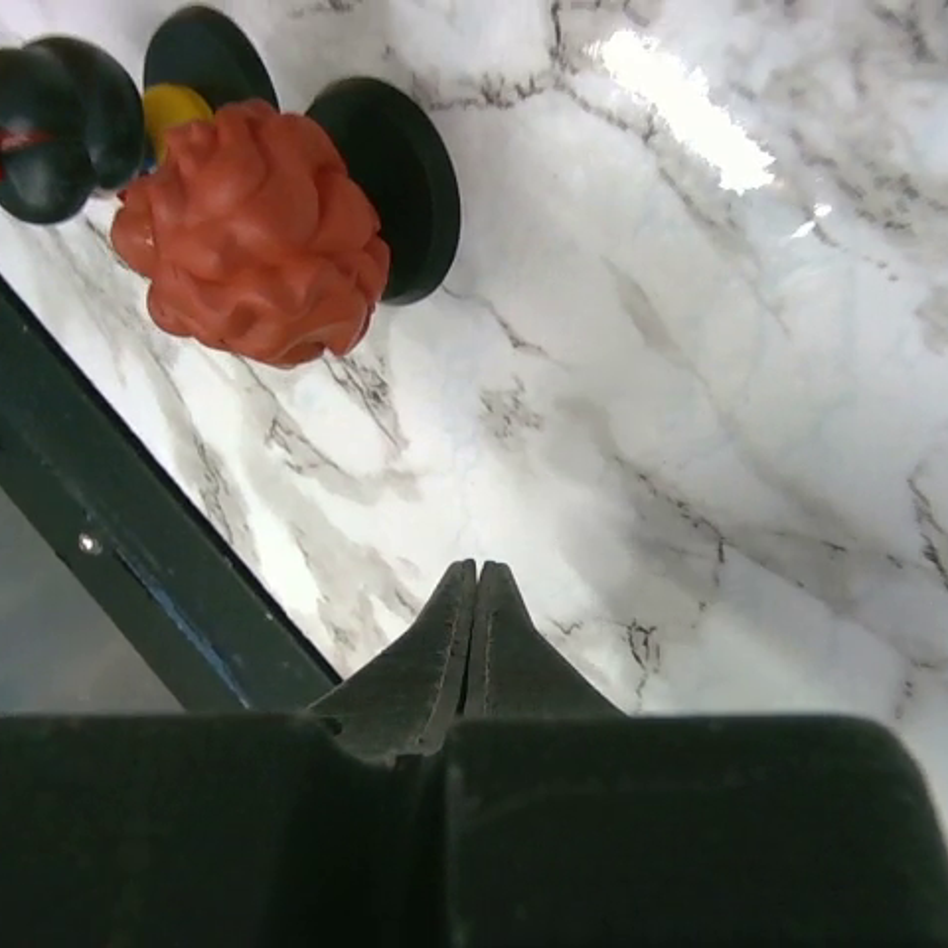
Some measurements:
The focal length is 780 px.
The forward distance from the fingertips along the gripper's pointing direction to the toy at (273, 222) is 3 centimeters.
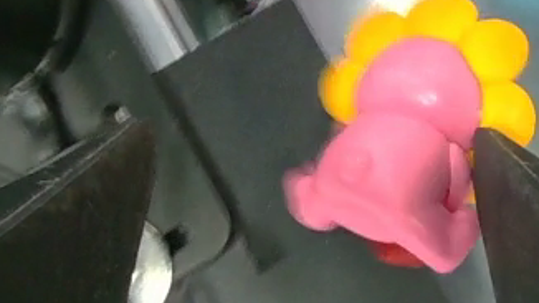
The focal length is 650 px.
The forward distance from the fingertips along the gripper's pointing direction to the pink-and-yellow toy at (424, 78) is 1 centimeter.
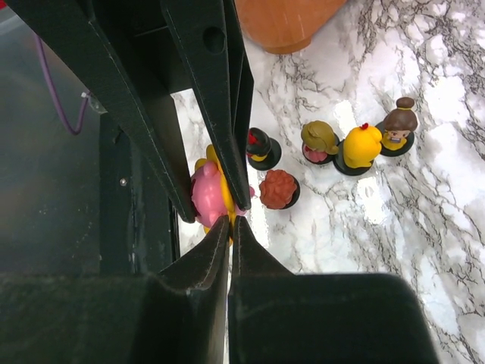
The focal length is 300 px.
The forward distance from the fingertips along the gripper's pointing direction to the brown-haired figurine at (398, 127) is 15 centimeters.
